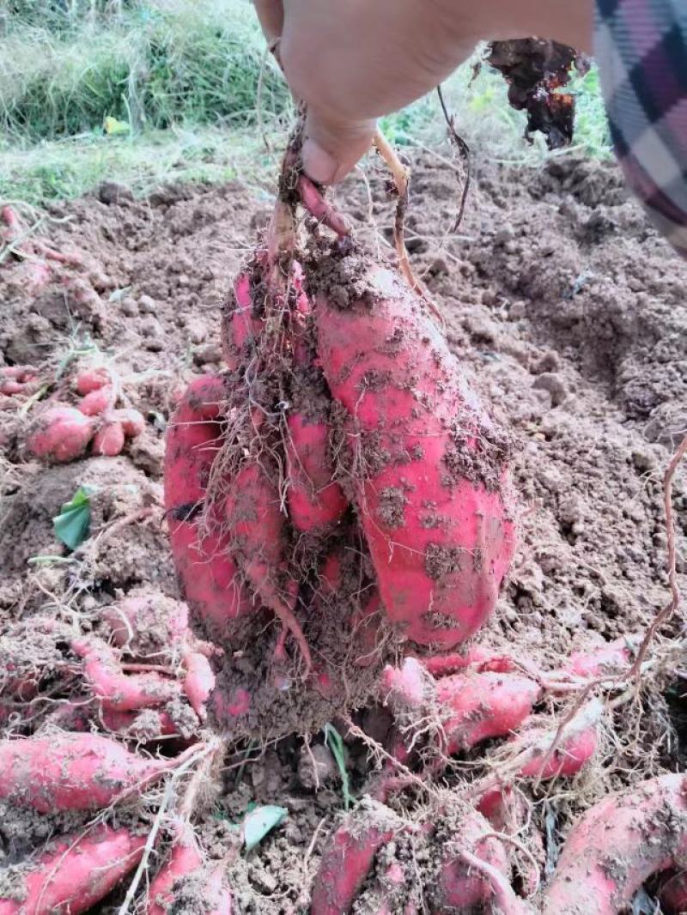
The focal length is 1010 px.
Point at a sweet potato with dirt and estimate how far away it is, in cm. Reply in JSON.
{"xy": [414, 455], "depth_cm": 52.0}
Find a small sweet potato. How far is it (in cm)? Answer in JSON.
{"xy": [121, 681], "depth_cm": 67.3}
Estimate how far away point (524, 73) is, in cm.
57.5
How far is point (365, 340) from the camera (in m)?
0.521
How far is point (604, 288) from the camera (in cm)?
94.8
